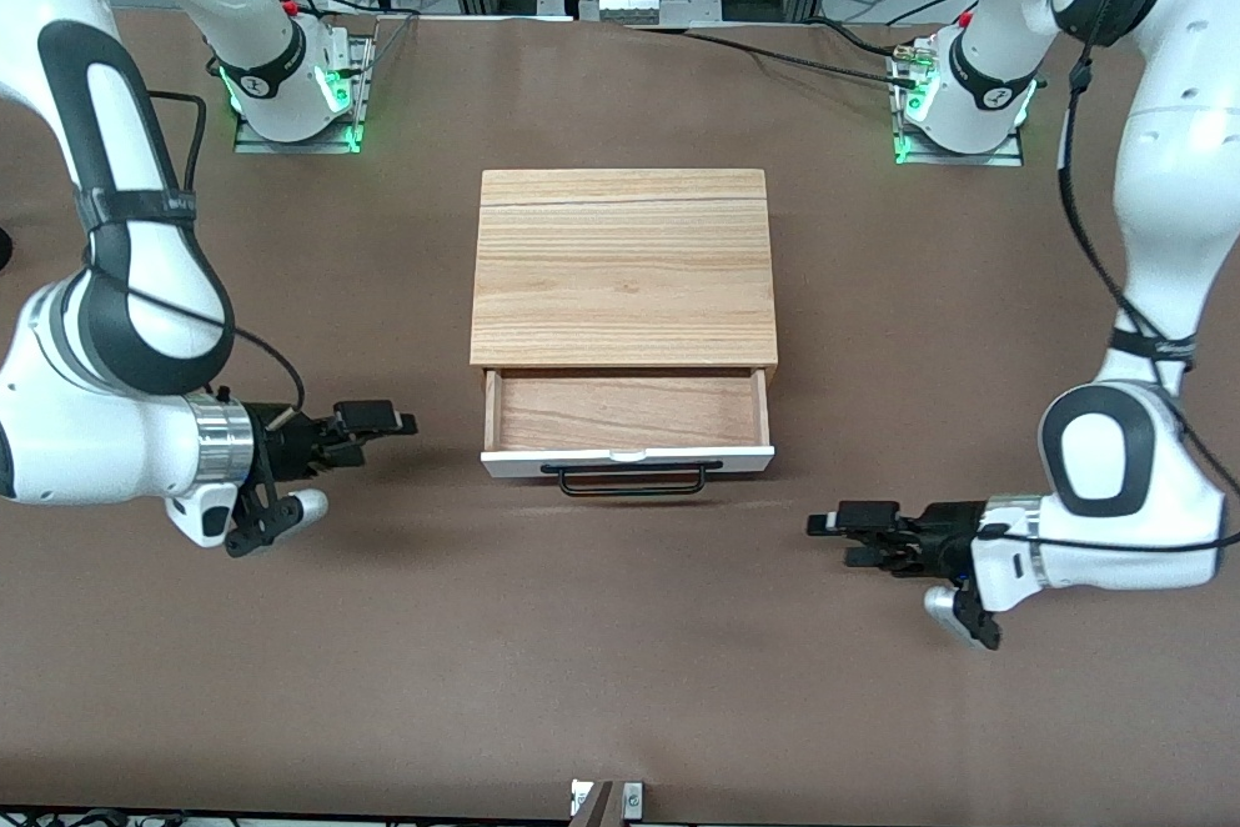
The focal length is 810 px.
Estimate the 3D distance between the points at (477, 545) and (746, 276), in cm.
48.4
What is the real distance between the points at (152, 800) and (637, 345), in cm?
78.5
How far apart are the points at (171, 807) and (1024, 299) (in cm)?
129.9
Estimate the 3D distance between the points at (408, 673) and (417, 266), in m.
0.575
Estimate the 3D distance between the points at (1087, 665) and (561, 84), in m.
1.114
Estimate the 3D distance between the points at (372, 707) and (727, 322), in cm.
63.4
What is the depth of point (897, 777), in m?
0.975
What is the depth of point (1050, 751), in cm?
98.1
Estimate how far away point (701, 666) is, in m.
1.016
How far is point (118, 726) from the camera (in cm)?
99.6
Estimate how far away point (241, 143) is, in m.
1.281
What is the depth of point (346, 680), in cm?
101.0
